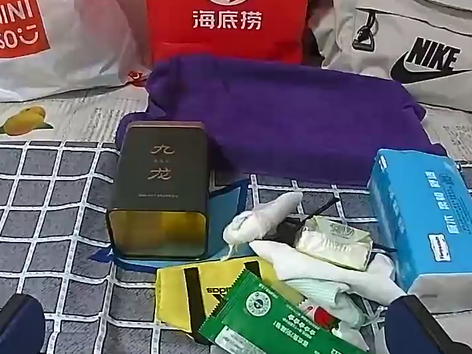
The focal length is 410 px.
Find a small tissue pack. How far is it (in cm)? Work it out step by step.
Pixel: (332, 242)
Endpoints: (329, 262), (343, 223)
Apparent span = √((343 - 329)² + (262 - 223)²) = 41 px
Real span ≈ 3.0 cm
Distance from the camera = focal length · real span / apparent span = 410 · 3.0 / 41 = 30.0 cm
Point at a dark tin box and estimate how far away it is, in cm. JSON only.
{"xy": [159, 191], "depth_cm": 32.1}
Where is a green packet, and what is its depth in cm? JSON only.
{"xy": [281, 351], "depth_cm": 25.5}
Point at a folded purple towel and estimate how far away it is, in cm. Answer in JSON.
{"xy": [289, 112], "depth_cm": 52.4}
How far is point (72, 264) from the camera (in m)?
0.328
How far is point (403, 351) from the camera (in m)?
0.088
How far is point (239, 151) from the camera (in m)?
0.414
